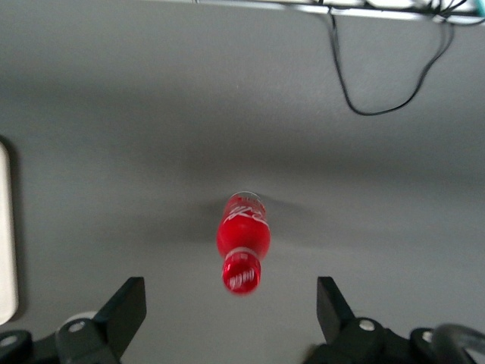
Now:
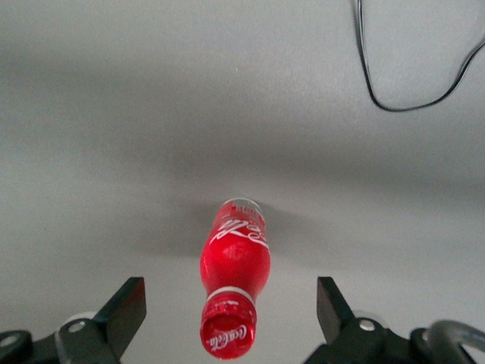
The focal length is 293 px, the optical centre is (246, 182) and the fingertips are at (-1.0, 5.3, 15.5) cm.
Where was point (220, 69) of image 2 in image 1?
[224, 86]
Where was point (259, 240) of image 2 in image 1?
[261, 220]
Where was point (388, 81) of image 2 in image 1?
[361, 91]
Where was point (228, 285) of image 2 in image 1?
[240, 246]
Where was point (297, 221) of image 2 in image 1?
[294, 210]
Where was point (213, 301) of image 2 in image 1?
[230, 258]
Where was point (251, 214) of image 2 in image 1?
[253, 203]
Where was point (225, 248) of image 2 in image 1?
[235, 225]
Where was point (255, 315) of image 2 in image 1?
[259, 268]
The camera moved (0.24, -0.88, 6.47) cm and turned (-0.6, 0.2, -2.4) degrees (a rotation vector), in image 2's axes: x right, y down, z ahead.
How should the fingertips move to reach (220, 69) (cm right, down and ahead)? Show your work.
In image 1: (224, 86)
Lens distortion: small
With the camera's turn undone = (224, 86) rotated by (0.6, -0.2, 2.4) degrees = (227, 82)
Parallax in y = 82 − 69 = 13 px
Pixels from centre = 82 − 182 = -100 px
Depth = (focal length × move down − pixels from centre × move ahead) / parallax = (293 × (-0.88) − (-100) × 6.47) / 13 = (-257.84 − (-647)) / 13 = 389.16 / 13 = 29.9 cm
Right of the camera = (x − centre x) × depth / focal length = (220 − 246) × 29.9 / 293 = -2.7 cm
Down from the camera = (y − centre y) × depth / focal length = (69 − 182) × 29.9 / 293 = -11.5 cm
From the fingertips = (right, down, depth) − fingertips = (-2.7, -11.5, 29.9) − (-1.0, 5.3, 15.5) = (-1.7, -16.8, 14.4) cm
Is that point where the fingertips would close? no
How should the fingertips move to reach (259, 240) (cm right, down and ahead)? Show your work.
In image 1: (261, 220)
Lens distortion: small
With the camera's turn undone = (261, 220) rotated by (0.6, -0.2, 2.4) degrees = (258, 217)
Parallax in y = 217 − 240 = -23 px
Pixels from centre = 217 − 182 = 35 px
Depth = (focal length × move down − pixels from centre × move ahead) / parallax = (293 × (-0.88) − 35 × 6.47) / (-23) = (-257.84 − 226.45) / (-23) = -484.29 / (-23) = 21.1 cm
Right of the camera = (x − centre x) × depth / focal length = (259 − 246) × 21.1 / 293 = 0.9 cm
Down from the camera = (y − centre y) × depth / focal length = (240 − 182) × 21.1 / 293 = 4.2 cm
From the fingertips = (right, down, depth) − fingertips = (0.9, 4.2, 21.1) − (-1.0, 5.3, 15.5) = (1.9, -1.1, 5.6) cm
Is that point where the fingertips would close? no
